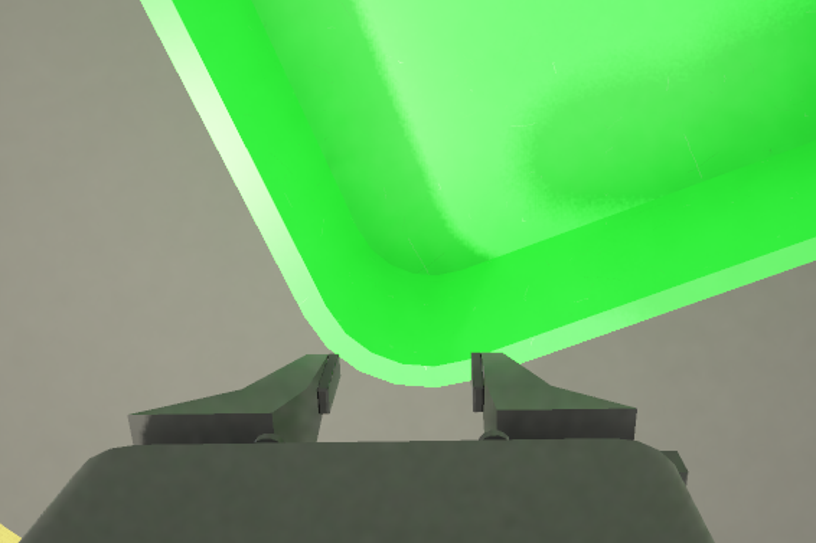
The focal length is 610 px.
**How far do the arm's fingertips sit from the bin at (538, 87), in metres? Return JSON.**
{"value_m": 0.142}

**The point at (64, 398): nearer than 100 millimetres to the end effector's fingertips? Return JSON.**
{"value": false}

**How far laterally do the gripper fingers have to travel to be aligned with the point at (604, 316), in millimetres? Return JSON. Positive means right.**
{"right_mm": 60}

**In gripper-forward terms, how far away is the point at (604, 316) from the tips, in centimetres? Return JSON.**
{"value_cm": 4.7}

